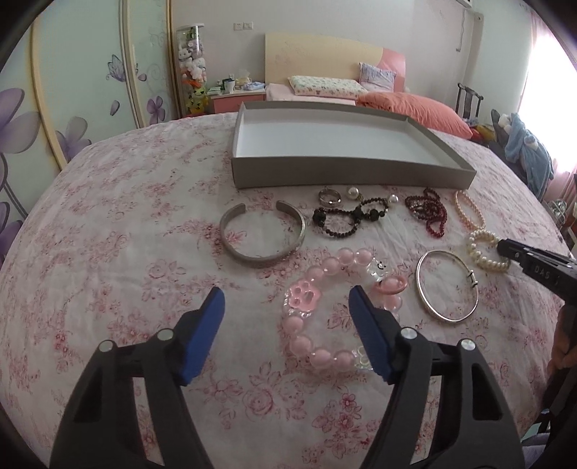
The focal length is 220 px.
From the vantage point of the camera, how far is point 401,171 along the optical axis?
0.213 meters

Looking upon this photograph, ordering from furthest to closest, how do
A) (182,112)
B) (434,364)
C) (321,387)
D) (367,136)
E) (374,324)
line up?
(182,112) > (367,136) > (321,387) > (374,324) > (434,364)

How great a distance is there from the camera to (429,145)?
31.2 cm

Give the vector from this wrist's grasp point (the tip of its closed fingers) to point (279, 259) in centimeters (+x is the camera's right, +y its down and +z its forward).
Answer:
(-0.6, -1.8, 2.4)

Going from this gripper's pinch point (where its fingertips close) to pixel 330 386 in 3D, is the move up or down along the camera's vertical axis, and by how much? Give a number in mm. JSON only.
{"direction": "down", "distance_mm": 50}

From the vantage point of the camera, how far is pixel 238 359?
4.39 inches

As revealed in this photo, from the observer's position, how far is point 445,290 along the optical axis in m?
0.142

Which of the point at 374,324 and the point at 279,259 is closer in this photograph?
the point at 374,324

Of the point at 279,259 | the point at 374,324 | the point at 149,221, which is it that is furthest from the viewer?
the point at 149,221

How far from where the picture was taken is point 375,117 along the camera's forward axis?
35.6cm

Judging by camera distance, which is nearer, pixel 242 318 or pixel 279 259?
pixel 242 318

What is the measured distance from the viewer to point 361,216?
0.187 m

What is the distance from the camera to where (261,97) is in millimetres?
1604

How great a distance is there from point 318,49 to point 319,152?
2.080 metres

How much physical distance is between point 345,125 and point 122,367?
1.335 ft

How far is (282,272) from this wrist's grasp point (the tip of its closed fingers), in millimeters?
24

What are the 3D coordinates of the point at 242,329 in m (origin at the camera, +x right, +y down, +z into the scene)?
(-0.027, 0.057, 0.124)

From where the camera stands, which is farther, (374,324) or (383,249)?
(383,249)

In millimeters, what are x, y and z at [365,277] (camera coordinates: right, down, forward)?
(56, 30, 151)

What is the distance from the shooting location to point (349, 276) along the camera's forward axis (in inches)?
5.97

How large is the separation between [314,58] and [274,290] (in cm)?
225.1

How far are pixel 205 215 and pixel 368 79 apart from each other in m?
2.278

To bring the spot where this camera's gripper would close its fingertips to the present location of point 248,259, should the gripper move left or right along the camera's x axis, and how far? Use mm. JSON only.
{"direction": "left", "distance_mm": 27}

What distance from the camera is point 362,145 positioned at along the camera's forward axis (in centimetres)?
29.3

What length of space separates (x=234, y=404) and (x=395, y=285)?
0.127 meters

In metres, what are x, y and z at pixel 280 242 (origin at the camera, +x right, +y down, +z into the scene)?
(-0.005, 0.005, 0.170)

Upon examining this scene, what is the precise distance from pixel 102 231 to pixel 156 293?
11.1cm
